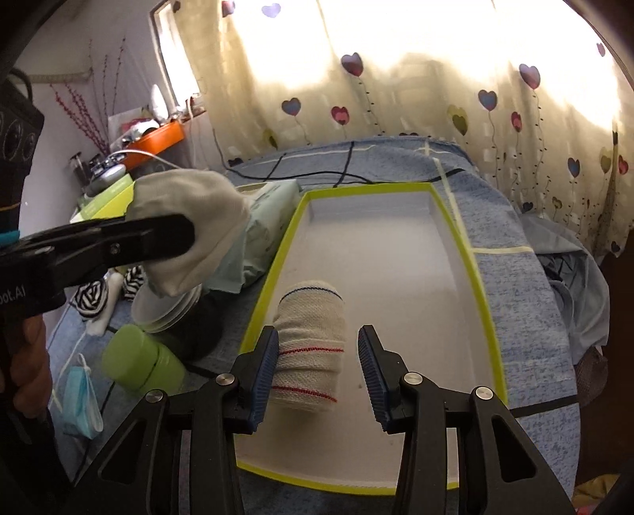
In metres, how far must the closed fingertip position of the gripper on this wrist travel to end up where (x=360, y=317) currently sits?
0.063

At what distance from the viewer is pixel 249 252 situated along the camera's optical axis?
0.207 metres

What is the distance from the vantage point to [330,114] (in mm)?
491

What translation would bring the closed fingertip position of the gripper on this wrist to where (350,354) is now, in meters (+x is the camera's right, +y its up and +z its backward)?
(0.022, -0.022, -0.031)

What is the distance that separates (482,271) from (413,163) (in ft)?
0.796

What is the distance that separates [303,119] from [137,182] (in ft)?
1.734

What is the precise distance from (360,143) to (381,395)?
20.61 inches

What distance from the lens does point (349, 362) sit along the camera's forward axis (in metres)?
0.156

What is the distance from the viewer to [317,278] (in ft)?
0.731

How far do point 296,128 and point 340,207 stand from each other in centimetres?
37.6

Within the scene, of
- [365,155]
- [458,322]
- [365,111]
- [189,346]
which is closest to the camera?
[458,322]

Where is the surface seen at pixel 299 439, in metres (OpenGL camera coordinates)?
(-0.010, -0.105, -0.123)

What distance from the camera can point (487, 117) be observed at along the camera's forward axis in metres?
0.338

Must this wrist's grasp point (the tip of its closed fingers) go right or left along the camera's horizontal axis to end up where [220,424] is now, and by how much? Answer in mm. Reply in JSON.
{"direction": "left", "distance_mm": 29}

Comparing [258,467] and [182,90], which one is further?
[182,90]

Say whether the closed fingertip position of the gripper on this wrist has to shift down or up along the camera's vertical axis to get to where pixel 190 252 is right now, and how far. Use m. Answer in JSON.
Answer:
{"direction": "up", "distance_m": 0.044}

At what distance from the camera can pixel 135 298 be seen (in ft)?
0.561

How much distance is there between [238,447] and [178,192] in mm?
156

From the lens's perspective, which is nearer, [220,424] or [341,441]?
[220,424]

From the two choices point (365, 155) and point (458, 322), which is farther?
point (365, 155)

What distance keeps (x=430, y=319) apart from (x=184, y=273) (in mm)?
165

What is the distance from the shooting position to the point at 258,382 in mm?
80

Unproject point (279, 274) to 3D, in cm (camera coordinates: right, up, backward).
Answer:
(-3.1, -0.4, -19.9)

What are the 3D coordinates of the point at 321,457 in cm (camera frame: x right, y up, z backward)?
(0.3, -11.0, -11.2)

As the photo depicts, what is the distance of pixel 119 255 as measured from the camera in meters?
0.075

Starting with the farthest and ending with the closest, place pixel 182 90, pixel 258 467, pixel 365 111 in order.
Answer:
pixel 182 90
pixel 365 111
pixel 258 467

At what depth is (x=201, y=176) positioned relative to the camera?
0.111m
